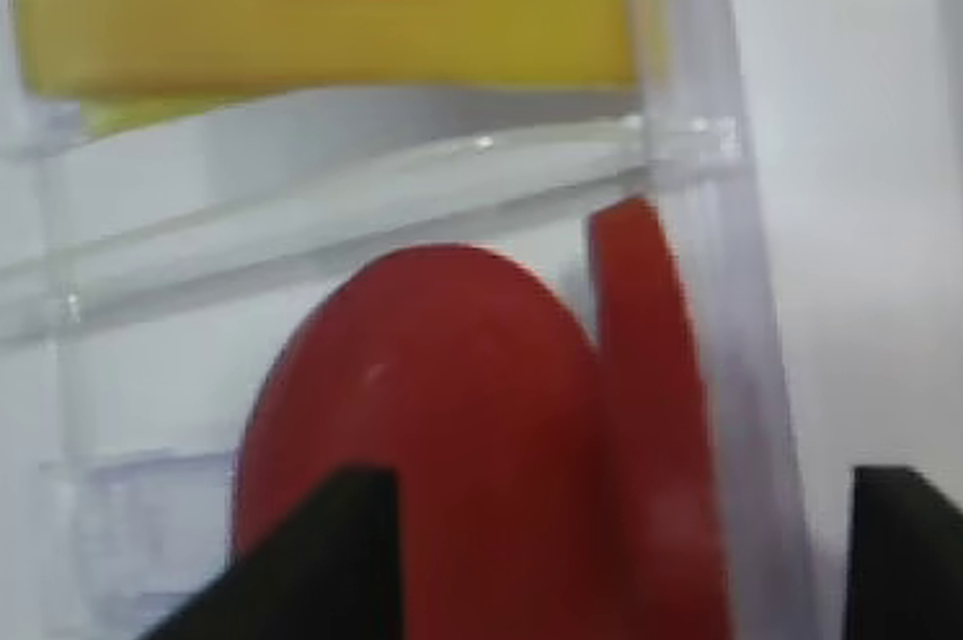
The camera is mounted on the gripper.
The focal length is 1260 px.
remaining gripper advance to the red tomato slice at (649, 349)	2.1 cm
